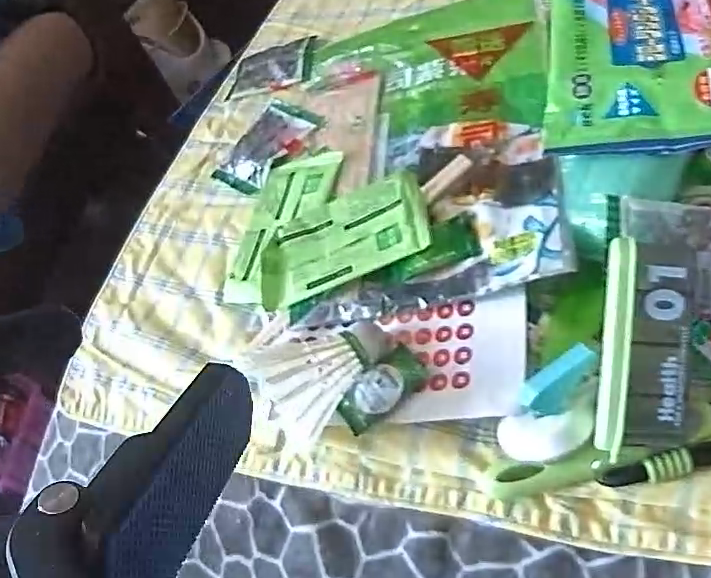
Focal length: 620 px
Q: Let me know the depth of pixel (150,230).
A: 20.2in.
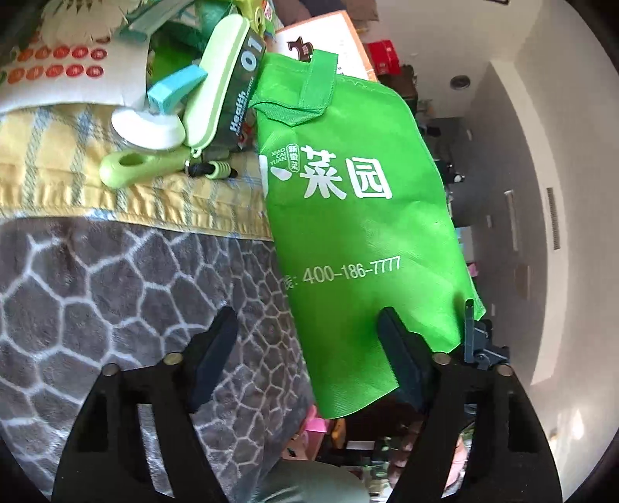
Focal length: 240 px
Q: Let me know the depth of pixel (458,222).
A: 159.0in.
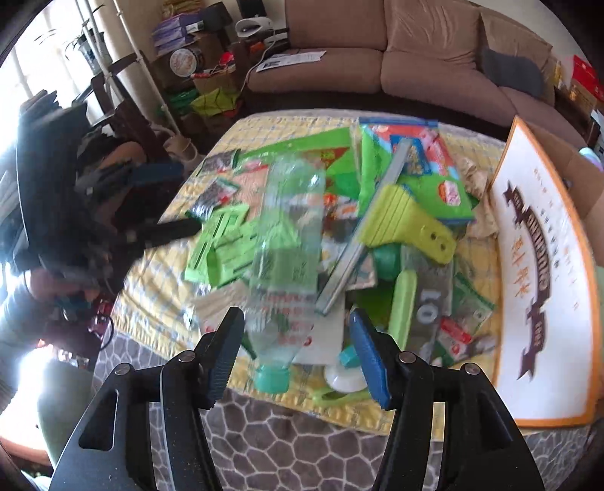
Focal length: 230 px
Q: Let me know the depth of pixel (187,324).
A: 10.3in.
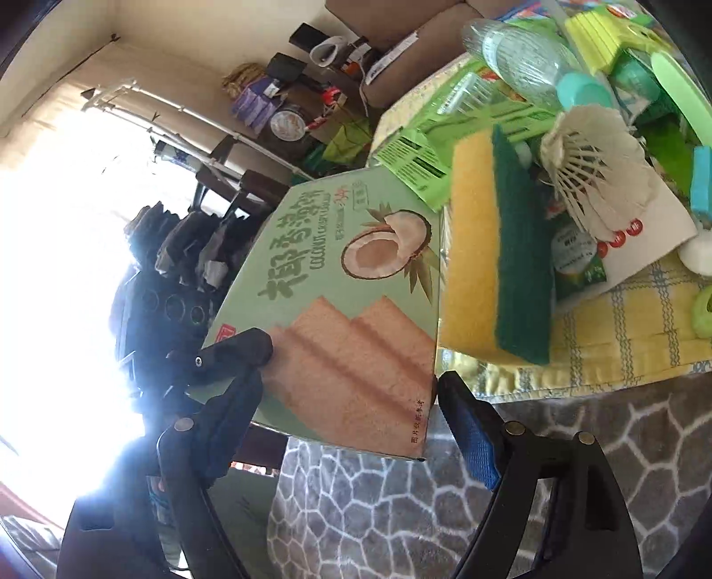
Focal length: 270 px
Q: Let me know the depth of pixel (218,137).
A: 51.2in.
